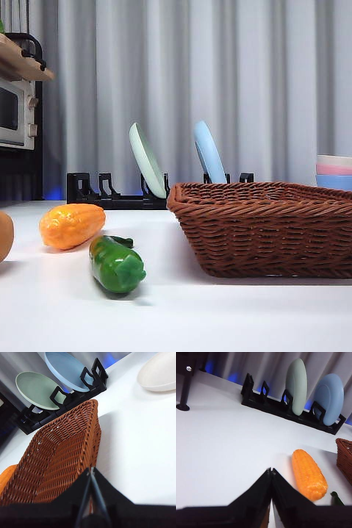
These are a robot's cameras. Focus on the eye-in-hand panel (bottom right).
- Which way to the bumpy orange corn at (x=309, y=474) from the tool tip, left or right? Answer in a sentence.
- Compared with the jaws, the bumpy orange corn at (x=309, y=474) is off to the right.
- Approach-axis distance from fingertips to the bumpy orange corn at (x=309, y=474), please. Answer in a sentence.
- The forward offset of the bumpy orange corn at (x=309, y=474) from the gripper's fingertips along the approach axis is 139 mm.
